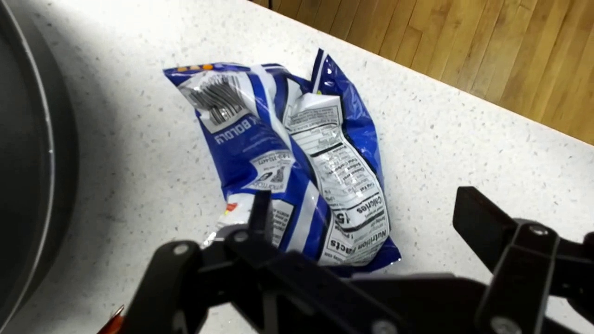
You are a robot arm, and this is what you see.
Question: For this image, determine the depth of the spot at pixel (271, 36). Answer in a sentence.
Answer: It's about 0.222 metres away.

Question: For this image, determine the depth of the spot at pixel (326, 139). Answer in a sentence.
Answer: It's about 0.203 metres away.

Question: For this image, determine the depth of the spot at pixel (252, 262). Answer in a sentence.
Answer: It's about 0.098 metres away.

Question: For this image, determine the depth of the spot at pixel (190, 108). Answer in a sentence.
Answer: It's about 0.218 metres away.

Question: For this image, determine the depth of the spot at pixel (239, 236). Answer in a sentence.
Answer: It's about 0.113 metres away.

